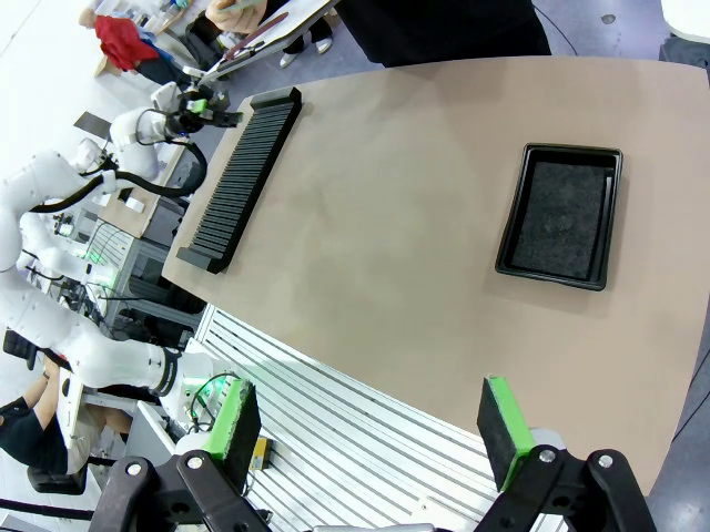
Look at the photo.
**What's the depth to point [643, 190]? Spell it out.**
forty-one centimetres

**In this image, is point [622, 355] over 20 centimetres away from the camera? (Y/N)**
Y

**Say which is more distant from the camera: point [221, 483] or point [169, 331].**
point [169, 331]

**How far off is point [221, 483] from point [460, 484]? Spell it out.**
sixty centimetres

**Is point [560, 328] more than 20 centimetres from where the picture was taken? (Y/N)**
Y

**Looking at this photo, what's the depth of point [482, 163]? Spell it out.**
fifty-seven centimetres

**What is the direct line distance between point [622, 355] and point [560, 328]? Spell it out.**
eight centimetres

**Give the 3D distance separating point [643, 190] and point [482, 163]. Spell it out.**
twenty-five centimetres

